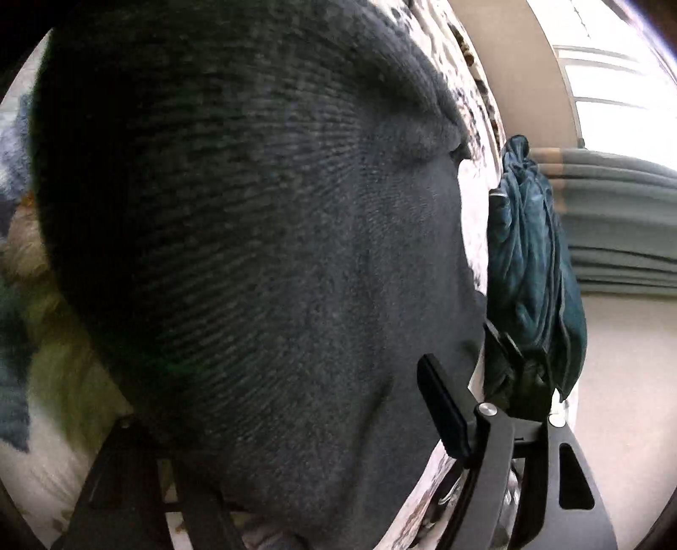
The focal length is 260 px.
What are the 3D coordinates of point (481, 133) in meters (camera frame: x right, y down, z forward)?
(0.324, -0.347, 0.450)

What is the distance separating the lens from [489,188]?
1.580ft

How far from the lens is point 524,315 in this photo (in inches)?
15.94

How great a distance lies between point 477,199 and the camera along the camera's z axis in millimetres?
406

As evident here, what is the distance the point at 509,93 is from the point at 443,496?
1.592m

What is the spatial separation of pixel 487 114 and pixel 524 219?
306 mm

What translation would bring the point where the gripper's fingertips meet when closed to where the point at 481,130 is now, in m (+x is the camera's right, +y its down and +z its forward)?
(0.327, -0.390, 0.321)

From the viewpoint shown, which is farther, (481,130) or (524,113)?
(524,113)

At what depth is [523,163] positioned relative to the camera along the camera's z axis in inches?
27.36

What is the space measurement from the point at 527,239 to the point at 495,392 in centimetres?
45.2

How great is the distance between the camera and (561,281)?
445 mm

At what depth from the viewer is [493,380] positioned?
59.1 centimetres

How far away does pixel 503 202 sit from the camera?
0.460 m

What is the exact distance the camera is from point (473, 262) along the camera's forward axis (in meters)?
0.402

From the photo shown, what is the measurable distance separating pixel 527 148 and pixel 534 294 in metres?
0.749

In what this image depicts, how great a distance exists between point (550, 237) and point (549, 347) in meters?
0.279

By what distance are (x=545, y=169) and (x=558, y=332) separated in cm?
97.8

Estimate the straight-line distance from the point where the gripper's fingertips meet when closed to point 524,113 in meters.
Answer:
1.457

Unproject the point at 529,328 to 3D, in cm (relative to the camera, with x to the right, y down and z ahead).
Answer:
(37.0, 8.4, 39.9)

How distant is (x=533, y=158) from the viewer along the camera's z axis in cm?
88.6

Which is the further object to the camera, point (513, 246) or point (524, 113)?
point (524, 113)

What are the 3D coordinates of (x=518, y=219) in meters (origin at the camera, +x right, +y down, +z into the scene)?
(0.421, -0.155, 0.489)
